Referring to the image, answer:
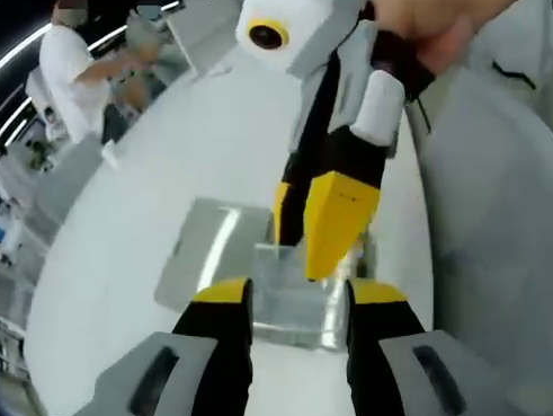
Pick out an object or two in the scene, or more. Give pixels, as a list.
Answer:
- clear compartment box [301, 306]

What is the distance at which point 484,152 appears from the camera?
19.1 cm

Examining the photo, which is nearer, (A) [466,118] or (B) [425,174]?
(A) [466,118]

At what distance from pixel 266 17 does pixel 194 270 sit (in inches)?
10.89

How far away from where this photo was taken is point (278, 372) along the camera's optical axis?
9.08 inches

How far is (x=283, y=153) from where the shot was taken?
0.443 m

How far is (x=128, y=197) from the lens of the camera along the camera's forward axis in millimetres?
576

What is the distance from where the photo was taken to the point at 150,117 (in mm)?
954

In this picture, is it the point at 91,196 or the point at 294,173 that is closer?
the point at 294,173

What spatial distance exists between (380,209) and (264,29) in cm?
26.8

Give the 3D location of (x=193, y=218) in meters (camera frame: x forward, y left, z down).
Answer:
(0.320, 0.116, 0.016)

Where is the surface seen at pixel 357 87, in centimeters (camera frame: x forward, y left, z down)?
(8.3, -3.2, -4.8)

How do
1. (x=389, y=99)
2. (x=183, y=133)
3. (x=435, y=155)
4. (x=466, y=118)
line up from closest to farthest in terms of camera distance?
(x=389, y=99), (x=466, y=118), (x=435, y=155), (x=183, y=133)

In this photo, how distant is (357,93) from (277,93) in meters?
0.595

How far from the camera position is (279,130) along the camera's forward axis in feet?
1.616

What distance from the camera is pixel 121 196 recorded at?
603mm

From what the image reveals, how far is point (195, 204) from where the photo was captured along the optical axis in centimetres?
33.0

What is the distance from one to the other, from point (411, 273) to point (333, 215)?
222 millimetres
